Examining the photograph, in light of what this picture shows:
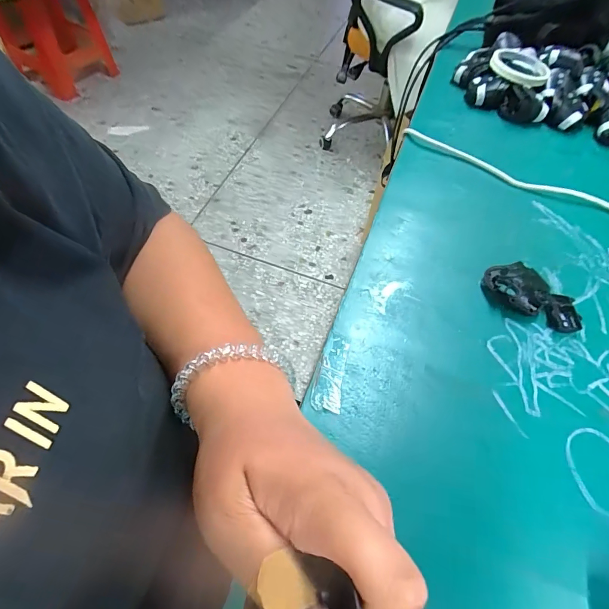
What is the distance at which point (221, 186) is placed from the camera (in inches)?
61.22

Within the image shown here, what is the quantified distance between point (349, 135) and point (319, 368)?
1.715 metres

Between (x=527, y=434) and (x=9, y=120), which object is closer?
(x=9, y=120)

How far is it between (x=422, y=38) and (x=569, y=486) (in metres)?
1.417

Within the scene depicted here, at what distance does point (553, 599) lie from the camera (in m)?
0.251

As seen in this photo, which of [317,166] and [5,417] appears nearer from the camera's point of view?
[5,417]

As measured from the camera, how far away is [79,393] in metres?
0.164

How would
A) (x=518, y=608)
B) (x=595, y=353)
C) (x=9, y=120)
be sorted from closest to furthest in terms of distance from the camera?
1. (x=9, y=120)
2. (x=518, y=608)
3. (x=595, y=353)

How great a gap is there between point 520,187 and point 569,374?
0.873 feet

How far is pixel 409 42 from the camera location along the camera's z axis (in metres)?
1.291

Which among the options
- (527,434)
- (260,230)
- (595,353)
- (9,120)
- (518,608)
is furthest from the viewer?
(260,230)

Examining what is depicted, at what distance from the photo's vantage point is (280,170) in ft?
5.561

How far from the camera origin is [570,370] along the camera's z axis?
13.78 inches

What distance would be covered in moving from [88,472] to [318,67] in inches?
92.57

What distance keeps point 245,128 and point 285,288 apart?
3.167 ft

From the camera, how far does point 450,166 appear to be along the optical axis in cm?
51.6

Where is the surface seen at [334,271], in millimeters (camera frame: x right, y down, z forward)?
(106, -117, 1369)

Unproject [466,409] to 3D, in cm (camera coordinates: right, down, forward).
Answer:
(13.5, 8.7, 32.3)

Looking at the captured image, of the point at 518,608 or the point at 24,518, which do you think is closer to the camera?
the point at 24,518

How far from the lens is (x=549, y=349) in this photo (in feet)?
1.188

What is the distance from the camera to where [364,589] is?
0.375 feet

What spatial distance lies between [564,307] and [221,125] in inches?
73.83

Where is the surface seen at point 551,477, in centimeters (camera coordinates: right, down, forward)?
(19.0, 13.3, 29.9)
